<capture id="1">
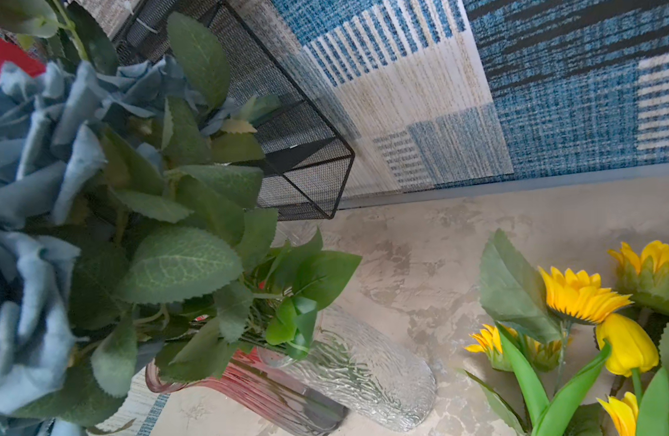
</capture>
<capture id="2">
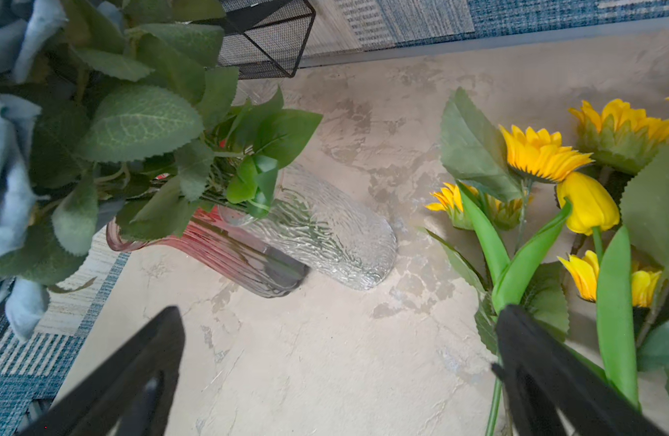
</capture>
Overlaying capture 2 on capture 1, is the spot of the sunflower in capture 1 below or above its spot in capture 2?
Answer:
Below
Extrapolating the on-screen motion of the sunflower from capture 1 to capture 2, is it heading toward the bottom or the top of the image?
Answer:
The top
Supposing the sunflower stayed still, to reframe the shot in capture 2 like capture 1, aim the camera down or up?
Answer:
Up
